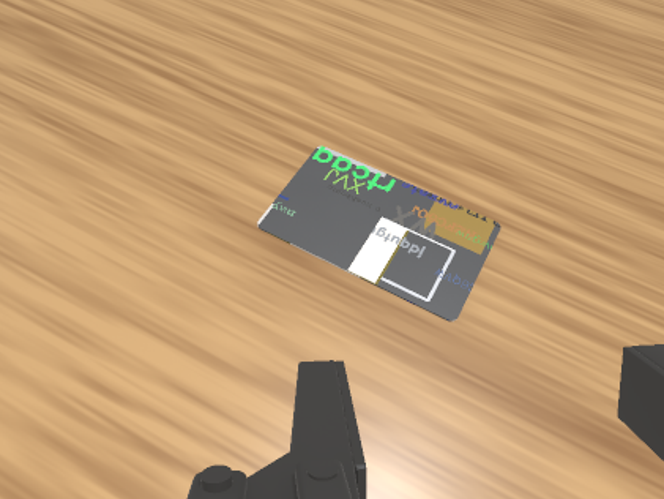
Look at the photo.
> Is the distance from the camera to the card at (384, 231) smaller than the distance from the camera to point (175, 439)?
no
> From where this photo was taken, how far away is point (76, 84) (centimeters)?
28.8 cm
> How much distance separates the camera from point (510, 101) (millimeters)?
307 mm
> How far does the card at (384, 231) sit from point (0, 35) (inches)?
8.6 in
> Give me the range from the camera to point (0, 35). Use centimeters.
30.4 cm
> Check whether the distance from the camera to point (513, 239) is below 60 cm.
yes
